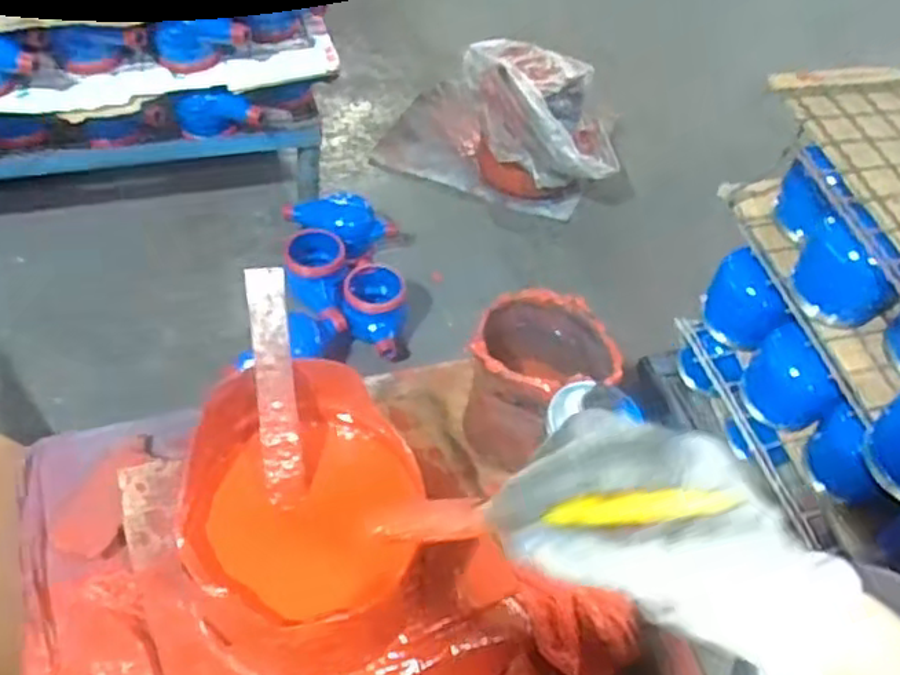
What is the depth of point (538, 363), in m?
0.620
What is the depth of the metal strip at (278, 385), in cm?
55.6
